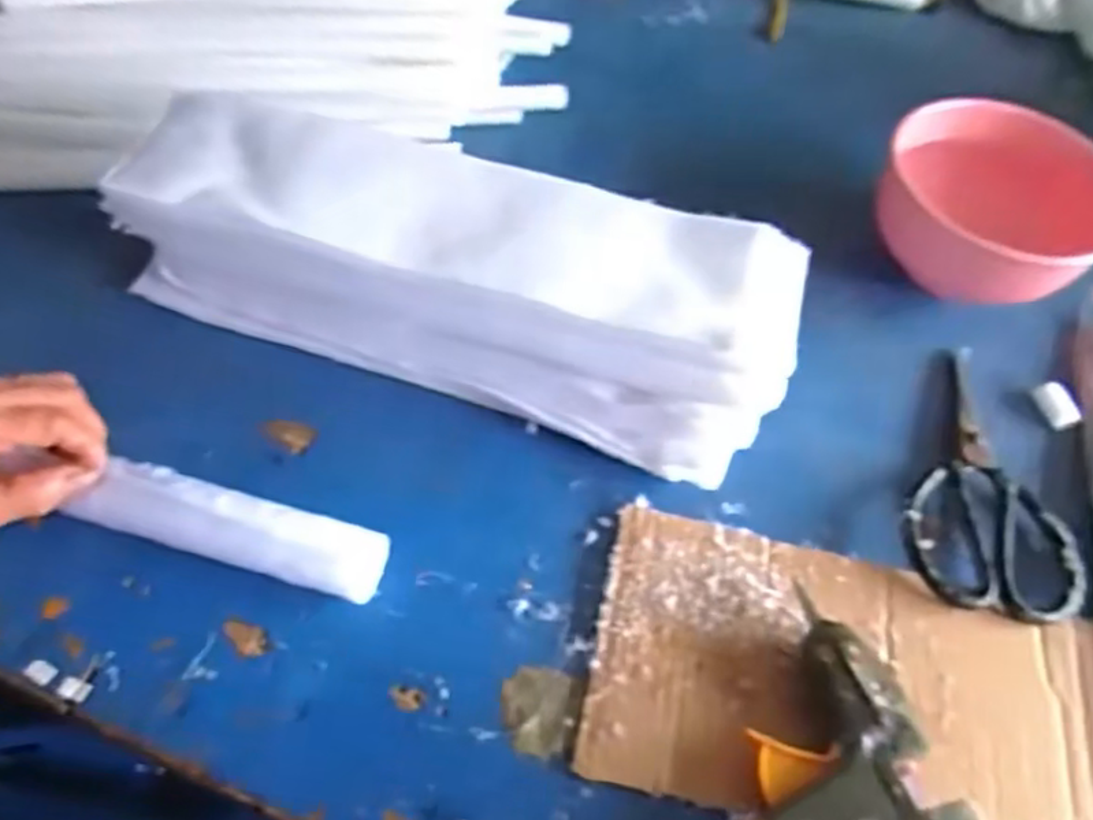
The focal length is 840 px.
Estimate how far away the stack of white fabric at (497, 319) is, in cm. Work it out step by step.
Opposite edges: (100, 194), (792, 373)
Actual size ≈ 40.6 cm
Apparent size = √((792 − 100)² + (373 − 194)²) = 715 px
Distance from the camera = focal length × actual size / apparent size = 840 × 40.6 / 715 = 47.7 cm
